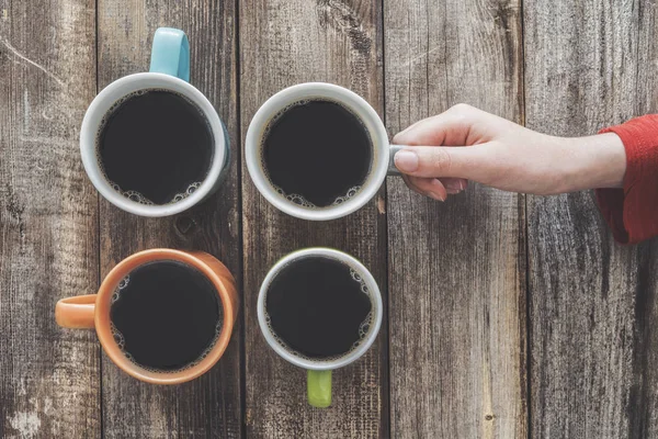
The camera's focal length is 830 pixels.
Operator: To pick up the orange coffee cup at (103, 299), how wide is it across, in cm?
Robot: Probably around 8.3 centimetres.
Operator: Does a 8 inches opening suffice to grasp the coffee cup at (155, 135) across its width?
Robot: yep
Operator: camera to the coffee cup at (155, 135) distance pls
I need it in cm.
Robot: That's 53.2 centimetres.
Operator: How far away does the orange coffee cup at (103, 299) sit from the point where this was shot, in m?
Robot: About 0.520 metres from the camera.
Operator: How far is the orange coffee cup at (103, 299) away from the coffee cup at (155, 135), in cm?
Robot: Looks like 10.8 centimetres.
